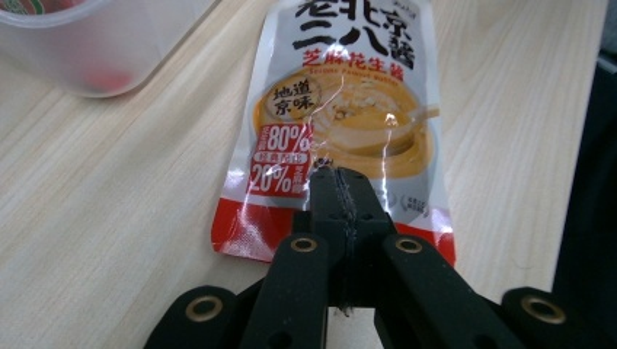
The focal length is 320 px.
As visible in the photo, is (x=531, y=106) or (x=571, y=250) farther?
(x=571, y=250)

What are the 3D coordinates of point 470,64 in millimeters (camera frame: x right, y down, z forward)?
(89, -60, 172)

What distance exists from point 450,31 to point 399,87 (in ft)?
0.243

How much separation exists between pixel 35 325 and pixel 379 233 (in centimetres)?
11.8

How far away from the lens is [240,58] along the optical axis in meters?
0.153

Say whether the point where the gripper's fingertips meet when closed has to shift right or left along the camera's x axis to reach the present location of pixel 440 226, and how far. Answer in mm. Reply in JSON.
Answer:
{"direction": "right", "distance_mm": 45}

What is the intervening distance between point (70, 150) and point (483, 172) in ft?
0.595

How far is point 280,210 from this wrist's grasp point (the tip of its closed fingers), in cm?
2.1

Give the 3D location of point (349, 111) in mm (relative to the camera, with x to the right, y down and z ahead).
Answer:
(17, -26, 127)

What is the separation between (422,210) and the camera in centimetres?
12.8

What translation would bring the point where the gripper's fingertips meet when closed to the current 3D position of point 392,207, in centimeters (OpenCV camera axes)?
(2.2, 0.5, 0.7)

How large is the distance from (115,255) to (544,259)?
0.177 m

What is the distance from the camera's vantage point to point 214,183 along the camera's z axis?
0.427 feet

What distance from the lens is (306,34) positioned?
14.2 cm

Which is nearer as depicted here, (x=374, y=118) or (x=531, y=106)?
(x=374, y=118)

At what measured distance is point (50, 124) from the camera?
129mm

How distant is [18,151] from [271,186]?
0.101 m

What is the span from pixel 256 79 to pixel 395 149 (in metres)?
0.068

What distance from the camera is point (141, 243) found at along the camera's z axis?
119mm

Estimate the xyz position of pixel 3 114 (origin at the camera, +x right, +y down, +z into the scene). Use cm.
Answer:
(-12.4, -2.5, 12.7)

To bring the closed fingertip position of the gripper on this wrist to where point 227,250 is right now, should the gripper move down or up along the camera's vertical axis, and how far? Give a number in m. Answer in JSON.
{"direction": "down", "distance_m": 0.021}

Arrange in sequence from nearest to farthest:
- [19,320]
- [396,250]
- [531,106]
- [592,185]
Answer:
1. [396,250]
2. [19,320]
3. [531,106]
4. [592,185]

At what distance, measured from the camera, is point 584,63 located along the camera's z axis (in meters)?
0.185

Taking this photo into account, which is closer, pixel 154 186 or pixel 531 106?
pixel 154 186

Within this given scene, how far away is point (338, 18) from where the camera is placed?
5.67 inches

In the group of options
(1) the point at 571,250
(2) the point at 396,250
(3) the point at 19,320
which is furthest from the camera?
(1) the point at 571,250

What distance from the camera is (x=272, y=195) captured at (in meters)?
0.119
